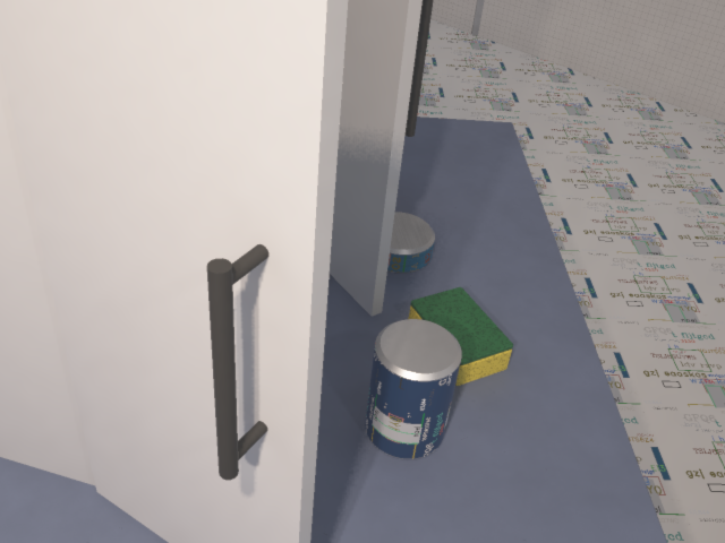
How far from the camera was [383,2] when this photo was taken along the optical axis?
25.43 inches

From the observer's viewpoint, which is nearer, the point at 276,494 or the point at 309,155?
the point at 309,155

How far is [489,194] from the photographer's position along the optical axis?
105.3cm

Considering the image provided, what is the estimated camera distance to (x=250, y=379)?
0.419 m

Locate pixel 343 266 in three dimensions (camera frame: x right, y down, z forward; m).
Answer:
(-0.021, -0.006, 0.849)

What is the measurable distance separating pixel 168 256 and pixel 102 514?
1.043 ft

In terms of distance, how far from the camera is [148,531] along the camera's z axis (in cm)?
61.1

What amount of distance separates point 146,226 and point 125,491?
0.288 meters

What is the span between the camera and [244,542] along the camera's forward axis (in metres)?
0.527

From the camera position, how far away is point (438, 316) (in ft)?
2.592

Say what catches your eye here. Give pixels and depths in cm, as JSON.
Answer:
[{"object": "can", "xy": [411, 388], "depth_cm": 62.7}, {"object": "sponge", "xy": [468, 329], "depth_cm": 77.7}]

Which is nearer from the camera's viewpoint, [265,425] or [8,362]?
[265,425]

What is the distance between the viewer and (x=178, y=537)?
0.586m

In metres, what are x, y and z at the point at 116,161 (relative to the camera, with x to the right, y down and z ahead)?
(-0.125, -0.056, 0.386)

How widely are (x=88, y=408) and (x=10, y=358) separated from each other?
0.071 metres

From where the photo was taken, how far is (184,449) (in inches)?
19.93

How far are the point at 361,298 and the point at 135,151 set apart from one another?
19.05 inches
